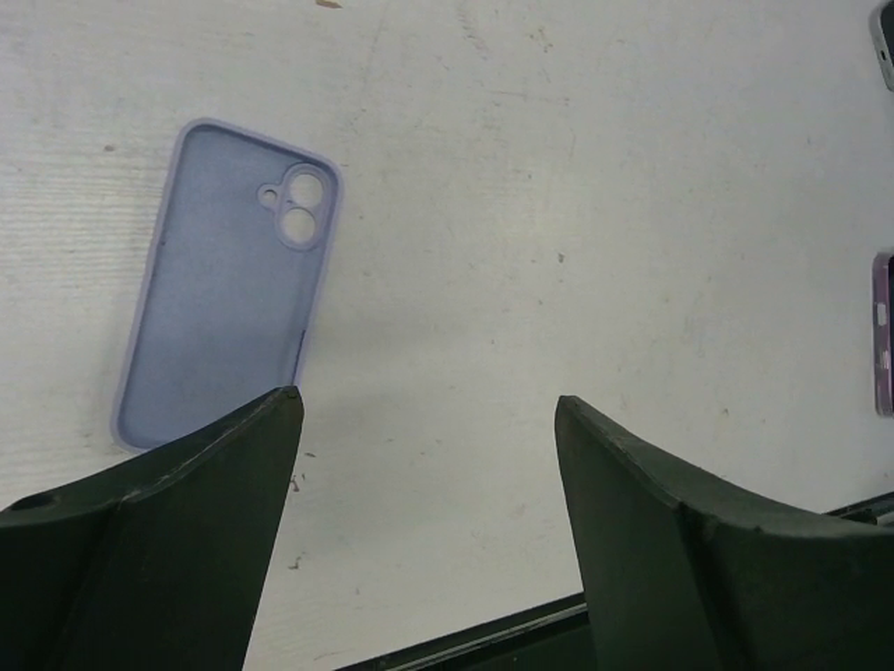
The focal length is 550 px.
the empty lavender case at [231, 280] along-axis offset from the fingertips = 103 mm.
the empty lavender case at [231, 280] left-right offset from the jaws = Left: 97 mm.
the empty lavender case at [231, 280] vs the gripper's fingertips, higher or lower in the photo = Higher.
